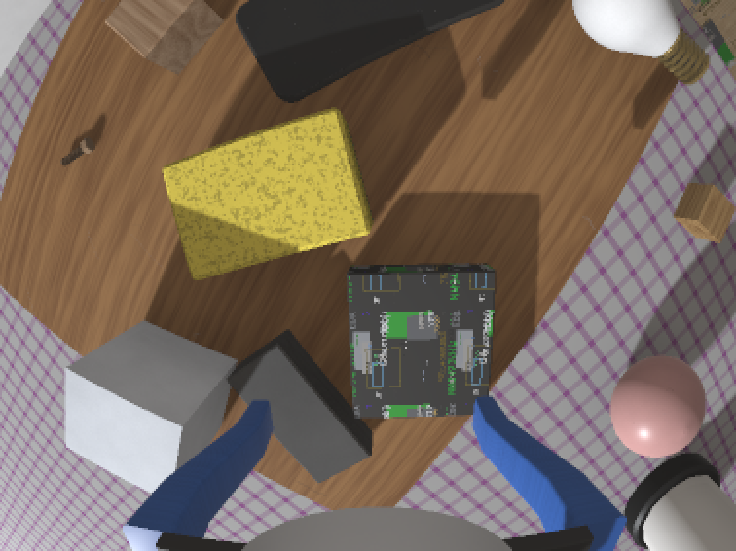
Estimate how far the ball @ (x=659, y=405) lies from the spot at pixel (x=620, y=279) in the physical scene. Reply in plain English.
It comes to 81 millimeters.
Which is farther from the spot the photo was taken from, the block @ (x=304, y=407) or the sponge @ (x=269, y=195)? Reply in plain English.
It would be the block.
please estimate depth for the phone @ (x=368, y=4)
Reply in plain English.
About 197 millimeters from the camera.
The spot at pixel (x=620, y=279) — depth? Reply in plain English.
Estimated at 230 millimeters.
Kindly provide the distance between the sponge @ (x=269, y=195) and the block @ (x=304, y=407). Reply in plain English.
Somewhere around 114 millimeters.
Depth estimate for the ball @ (x=659, y=405), please. Reply in plain English.
It's about 188 millimeters away.
Now find how far the box @ (x=419, y=337) is from the spot at pixel (x=694, y=252). Reply in plain English.
Close to 194 millimeters.
